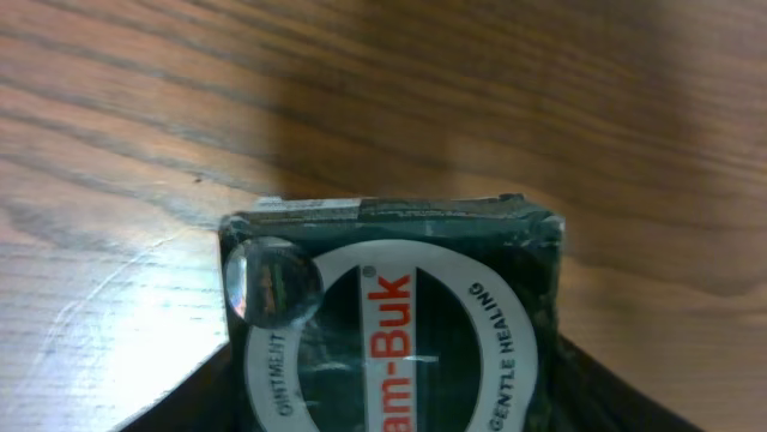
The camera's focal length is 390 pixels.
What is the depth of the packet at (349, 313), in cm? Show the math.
True size ≈ 5.9 cm
Edge pixels: (227, 313), (555, 313)
Size in pixels = 555 - 227 = 328 px
Distance = focal length × true size / size in pixels = 390 × 5.9 / 328 = 7.0 cm
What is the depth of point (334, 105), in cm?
14.5
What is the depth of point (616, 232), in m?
0.193
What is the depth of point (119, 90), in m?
0.126
